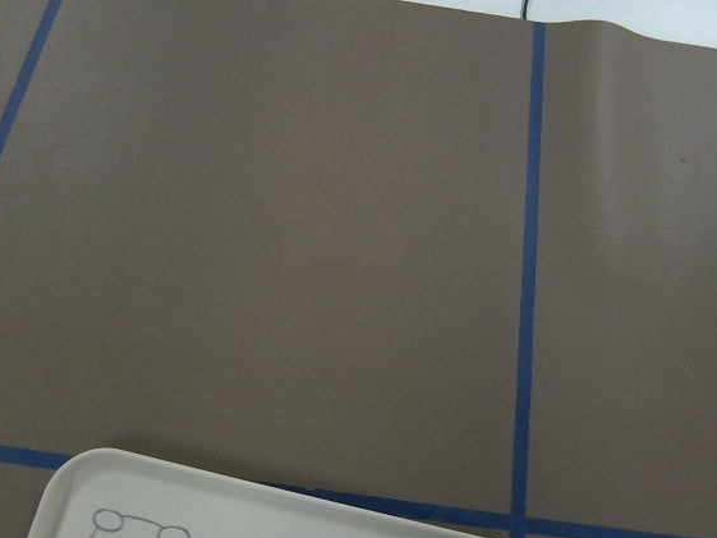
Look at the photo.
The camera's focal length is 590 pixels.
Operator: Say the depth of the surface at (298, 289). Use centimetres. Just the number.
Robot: 42.1
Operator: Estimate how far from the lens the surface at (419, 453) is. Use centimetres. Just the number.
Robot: 38.6
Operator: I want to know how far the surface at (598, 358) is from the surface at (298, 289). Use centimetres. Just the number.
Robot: 21.5
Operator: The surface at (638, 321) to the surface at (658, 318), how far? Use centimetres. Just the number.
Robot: 1.6
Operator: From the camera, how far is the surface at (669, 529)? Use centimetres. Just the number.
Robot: 37.4
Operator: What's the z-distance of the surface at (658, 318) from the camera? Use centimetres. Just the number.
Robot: 41.9
